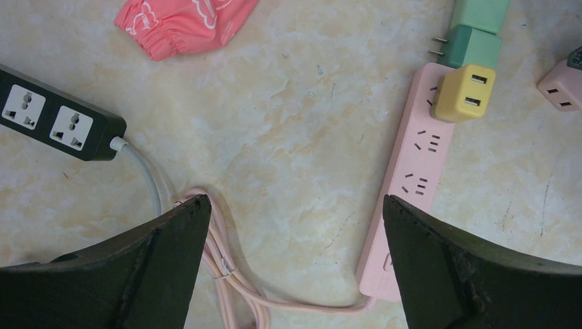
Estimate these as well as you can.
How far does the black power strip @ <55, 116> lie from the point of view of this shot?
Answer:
11.0 in.
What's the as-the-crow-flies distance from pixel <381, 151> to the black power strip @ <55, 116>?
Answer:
12.6 in.
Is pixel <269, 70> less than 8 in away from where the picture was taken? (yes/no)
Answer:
No.
